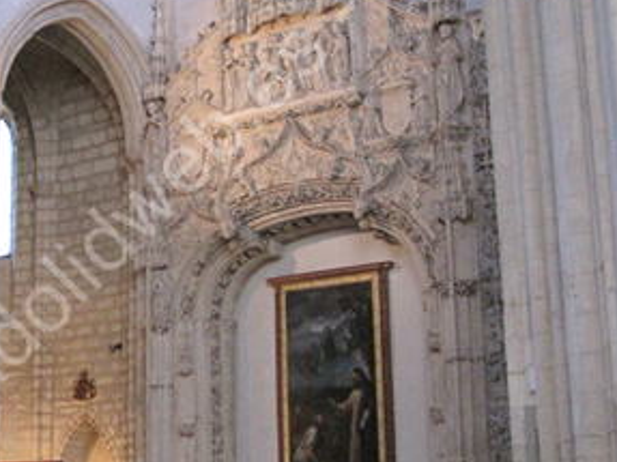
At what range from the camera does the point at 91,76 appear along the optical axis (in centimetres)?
1870

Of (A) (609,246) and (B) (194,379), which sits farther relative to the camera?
(B) (194,379)

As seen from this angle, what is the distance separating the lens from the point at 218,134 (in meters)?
17.3

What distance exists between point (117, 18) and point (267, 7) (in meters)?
2.34

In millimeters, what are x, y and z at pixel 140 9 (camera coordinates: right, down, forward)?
(-2395, -3171, 18364)

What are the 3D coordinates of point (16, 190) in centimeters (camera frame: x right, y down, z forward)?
(-450, -63, 1966)

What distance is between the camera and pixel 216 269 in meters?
17.2

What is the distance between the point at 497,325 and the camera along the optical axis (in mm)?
14706

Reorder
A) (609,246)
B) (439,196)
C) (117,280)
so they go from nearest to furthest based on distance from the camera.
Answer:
(609,246)
(439,196)
(117,280)

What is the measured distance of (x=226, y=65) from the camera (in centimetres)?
1732

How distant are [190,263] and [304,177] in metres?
2.03

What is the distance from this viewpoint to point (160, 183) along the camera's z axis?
1773 cm

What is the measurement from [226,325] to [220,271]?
29.3 inches

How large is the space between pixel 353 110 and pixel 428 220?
180 cm

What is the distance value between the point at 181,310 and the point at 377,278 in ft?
8.94

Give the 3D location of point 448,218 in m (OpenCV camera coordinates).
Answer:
(1.59, -0.15, 15.11)

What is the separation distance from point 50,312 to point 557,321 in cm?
1154

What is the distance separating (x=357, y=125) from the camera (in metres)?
16.1

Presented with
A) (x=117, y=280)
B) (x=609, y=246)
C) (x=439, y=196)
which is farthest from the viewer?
(x=117, y=280)

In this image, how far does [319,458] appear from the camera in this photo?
16347 millimetres

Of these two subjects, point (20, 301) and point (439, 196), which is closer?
point (439, 196)

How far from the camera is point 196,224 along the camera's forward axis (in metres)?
17.3

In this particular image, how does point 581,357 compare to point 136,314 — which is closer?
point 581,357
